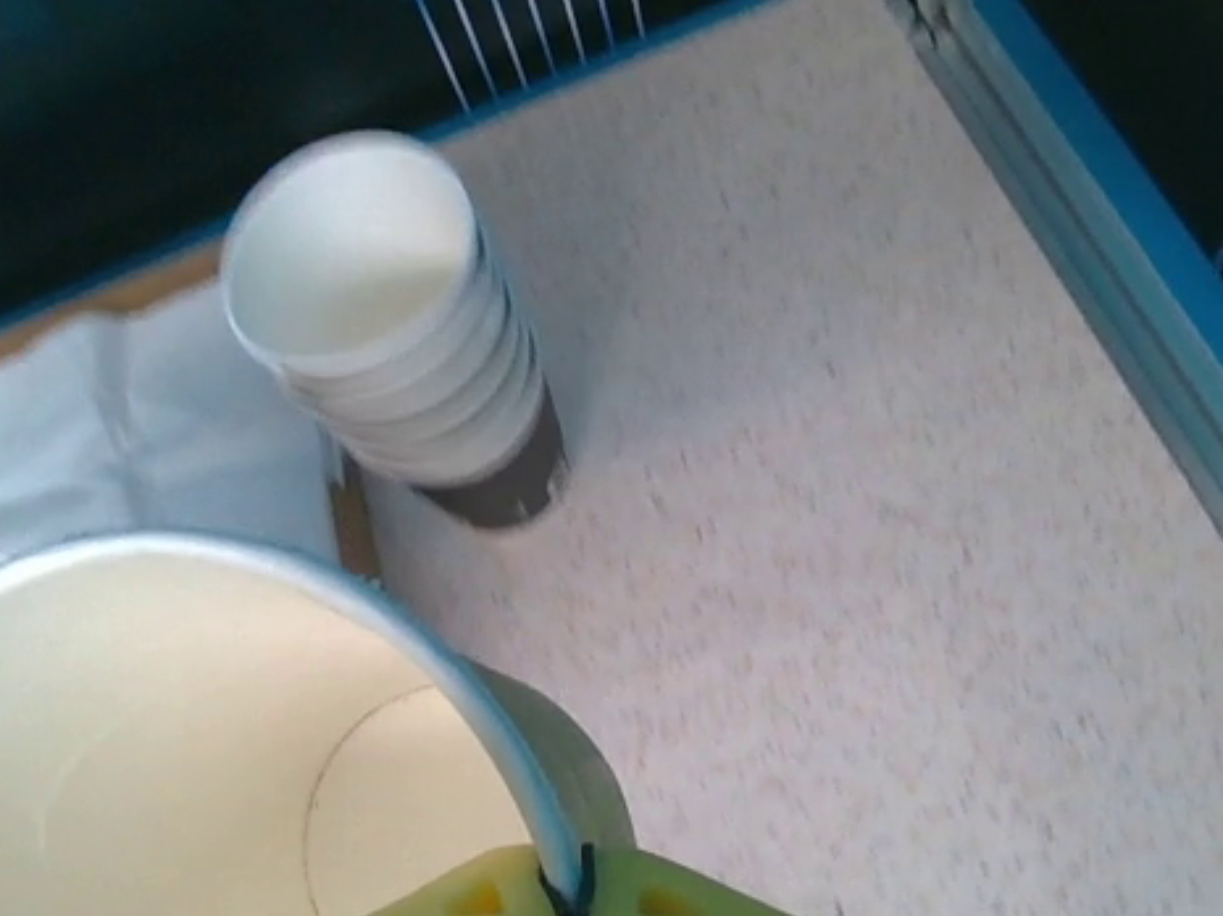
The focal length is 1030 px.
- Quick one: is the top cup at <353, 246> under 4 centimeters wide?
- No.
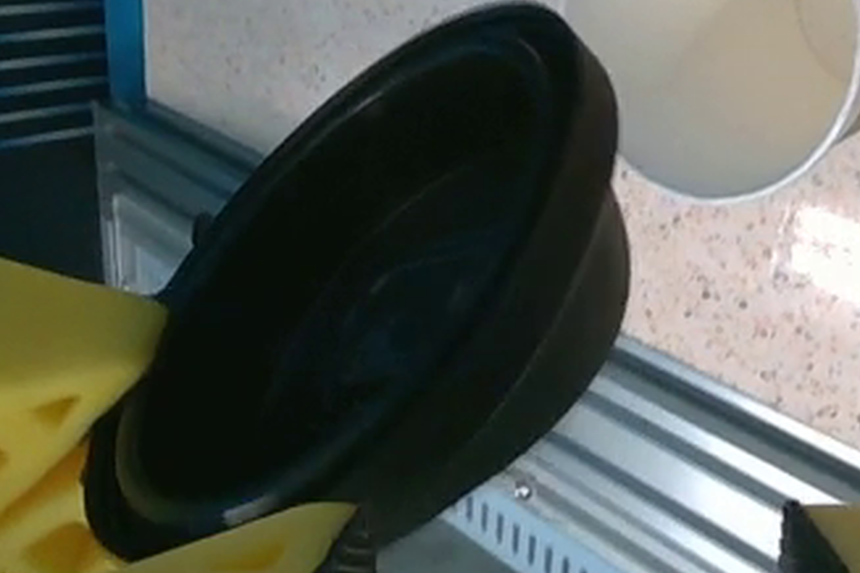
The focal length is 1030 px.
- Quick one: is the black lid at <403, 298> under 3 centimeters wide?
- No.
